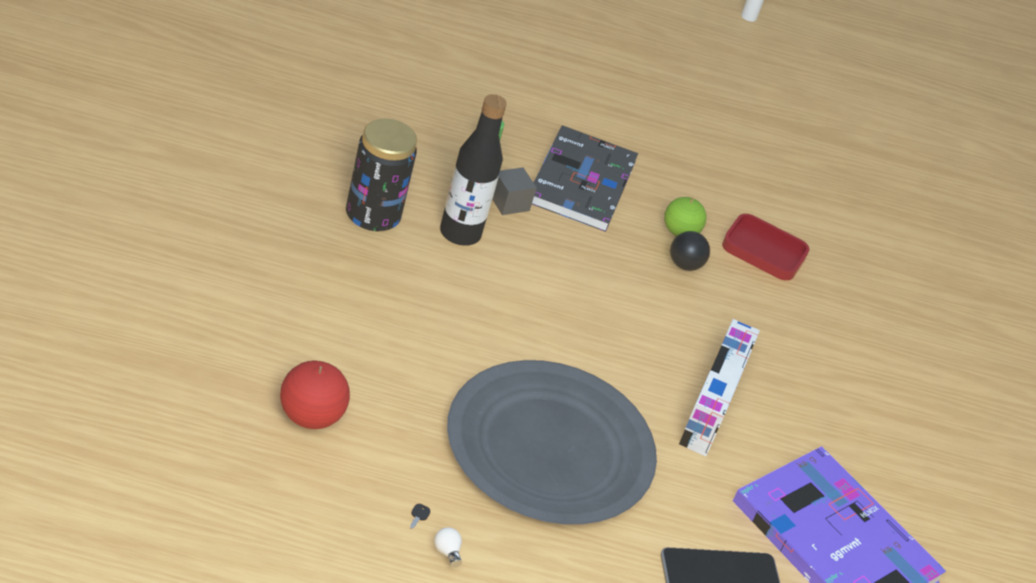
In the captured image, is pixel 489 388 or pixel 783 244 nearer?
pixel 489 388

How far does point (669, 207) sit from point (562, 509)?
0.583 m

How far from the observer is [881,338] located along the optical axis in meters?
2.528

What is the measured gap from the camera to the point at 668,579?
6.962 feet

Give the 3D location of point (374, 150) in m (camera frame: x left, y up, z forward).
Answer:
(0.189, 0.185, 2.361)

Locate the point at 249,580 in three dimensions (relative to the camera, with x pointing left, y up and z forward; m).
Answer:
(0.298, -0.322, 2.000)

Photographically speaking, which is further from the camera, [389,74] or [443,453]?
[389,74]

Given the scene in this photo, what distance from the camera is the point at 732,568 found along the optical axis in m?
2.155

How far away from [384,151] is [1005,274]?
97.9 centimetres

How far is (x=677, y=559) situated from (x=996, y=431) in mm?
561

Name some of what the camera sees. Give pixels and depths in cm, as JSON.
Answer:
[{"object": "book", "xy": [833, 525], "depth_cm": 222.1}, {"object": "bottle", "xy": [475, 177], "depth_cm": 239.1}]

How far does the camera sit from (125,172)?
2.432 m

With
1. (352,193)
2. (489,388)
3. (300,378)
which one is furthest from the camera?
(352,193)

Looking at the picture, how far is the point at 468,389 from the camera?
2260 millimetres

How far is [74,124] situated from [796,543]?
3.707 ft

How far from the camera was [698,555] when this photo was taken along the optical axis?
2.158m

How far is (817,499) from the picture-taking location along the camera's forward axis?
7.373 feet

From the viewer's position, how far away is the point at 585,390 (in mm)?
2310
